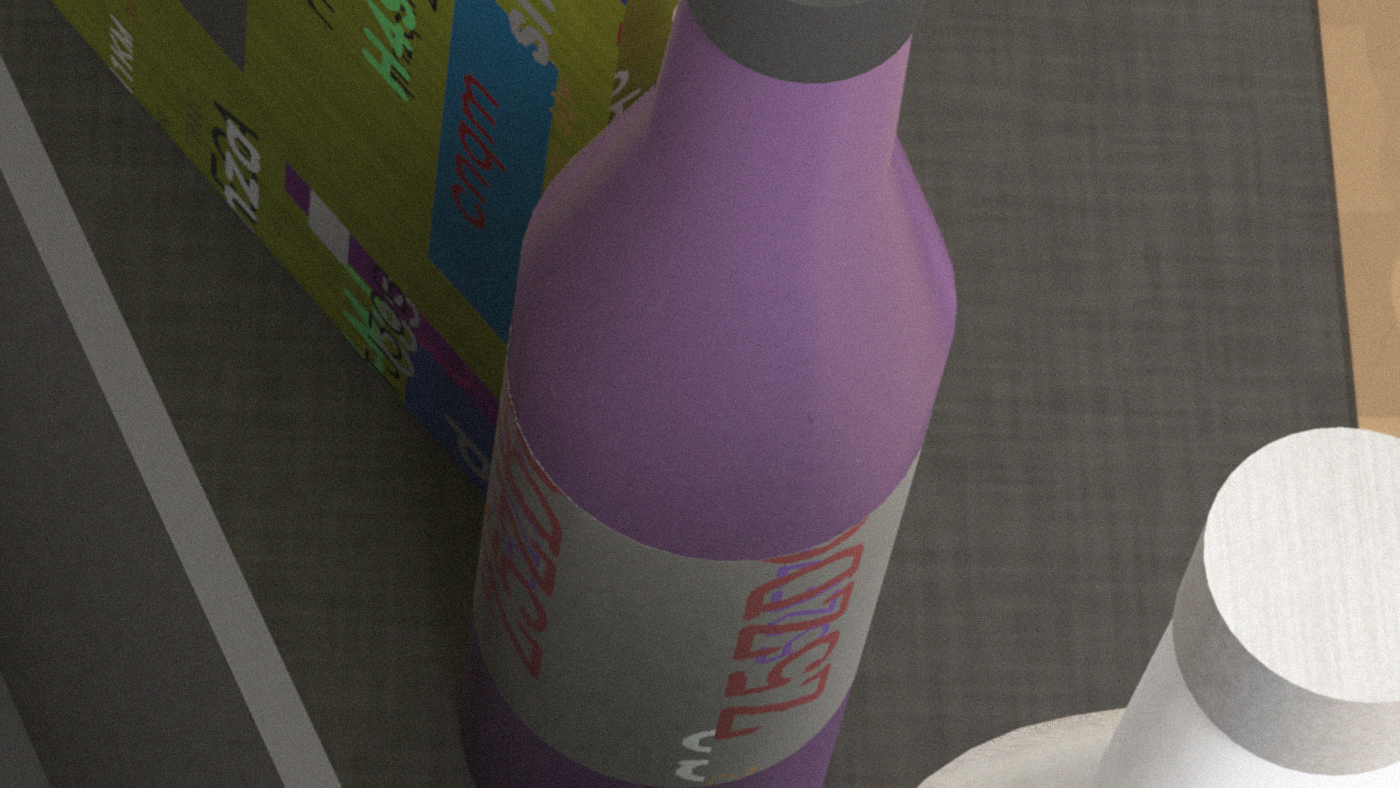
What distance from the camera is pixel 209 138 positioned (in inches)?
33.12

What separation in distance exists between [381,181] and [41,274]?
143 millimetres

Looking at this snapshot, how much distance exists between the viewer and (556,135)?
726mm

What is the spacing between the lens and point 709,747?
29.63 inches

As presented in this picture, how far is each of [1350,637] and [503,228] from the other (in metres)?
0.288

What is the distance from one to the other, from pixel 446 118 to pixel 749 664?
95 mm

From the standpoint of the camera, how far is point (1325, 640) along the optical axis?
49.2 centimetres

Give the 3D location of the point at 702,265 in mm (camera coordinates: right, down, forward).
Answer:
(0, -17, 656)

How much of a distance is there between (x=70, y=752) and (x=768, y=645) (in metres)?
0.112

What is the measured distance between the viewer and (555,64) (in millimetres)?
712

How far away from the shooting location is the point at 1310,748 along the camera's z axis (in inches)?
19.64

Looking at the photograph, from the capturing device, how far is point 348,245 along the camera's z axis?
81.7 centimetres

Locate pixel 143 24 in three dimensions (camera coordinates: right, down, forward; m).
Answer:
(-0.091, -0.061, 0.837)

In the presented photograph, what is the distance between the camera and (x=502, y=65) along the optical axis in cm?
72.7

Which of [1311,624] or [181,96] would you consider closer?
[1311,624]

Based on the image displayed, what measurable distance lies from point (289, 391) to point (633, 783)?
0.357ft

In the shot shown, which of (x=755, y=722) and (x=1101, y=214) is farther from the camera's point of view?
(x=1101, y=214)

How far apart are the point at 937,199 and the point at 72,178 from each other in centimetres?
14.6

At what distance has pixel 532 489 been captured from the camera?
711 millimetres

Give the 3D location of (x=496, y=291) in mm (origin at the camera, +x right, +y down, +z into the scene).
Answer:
(-31, -16, 777)

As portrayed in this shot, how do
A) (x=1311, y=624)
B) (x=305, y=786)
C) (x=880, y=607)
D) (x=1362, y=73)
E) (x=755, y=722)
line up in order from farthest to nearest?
(x=1362, y=73)
(x=880, y=607)
(x=755, y=722)
(x=305, y=786)
(x=1311, y=624)

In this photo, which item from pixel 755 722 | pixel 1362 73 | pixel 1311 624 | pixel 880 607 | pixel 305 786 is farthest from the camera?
pixel 1362 73

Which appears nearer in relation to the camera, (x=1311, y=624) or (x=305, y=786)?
(x=1311, y=624)
